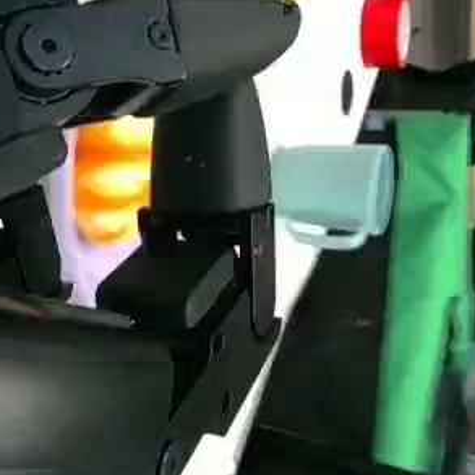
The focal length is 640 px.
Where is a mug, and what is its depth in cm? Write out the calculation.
Location: (336, 190)
Endpoints: (333, 146), (333, 248)
Size in pixels = 248 - 146 = 102 px
Physical size: about 8.9 cm
Distance = focal length * physical size / size in pixels = 640 * 8.9 / 102 = 55.8 cm
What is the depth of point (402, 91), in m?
1.449
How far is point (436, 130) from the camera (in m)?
1.162
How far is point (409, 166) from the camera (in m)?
1.120
